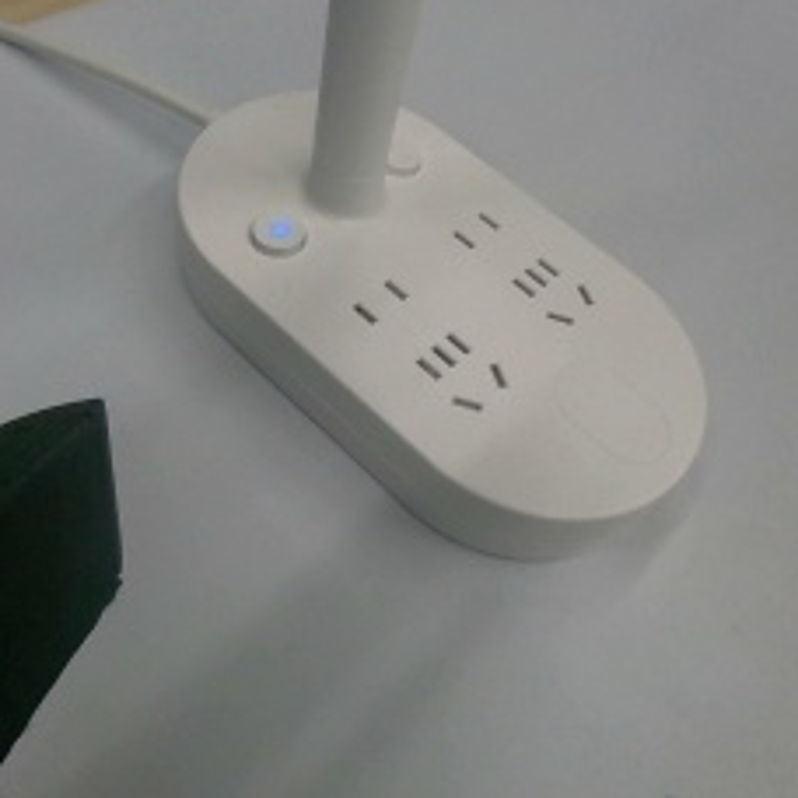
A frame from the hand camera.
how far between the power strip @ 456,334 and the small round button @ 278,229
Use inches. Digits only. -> 2.4
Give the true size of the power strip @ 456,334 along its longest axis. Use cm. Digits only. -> 17.5
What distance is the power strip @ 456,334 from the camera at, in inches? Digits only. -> 8.4
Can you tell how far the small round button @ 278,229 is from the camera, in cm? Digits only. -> 22.0
